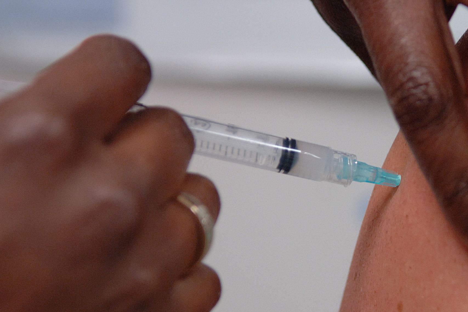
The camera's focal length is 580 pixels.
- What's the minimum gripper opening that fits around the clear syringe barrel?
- That'd be about 0.008 m.
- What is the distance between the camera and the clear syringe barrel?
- 0.145 m.
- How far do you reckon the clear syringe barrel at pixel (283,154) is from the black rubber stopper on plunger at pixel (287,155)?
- They're about 0.001 m apart.
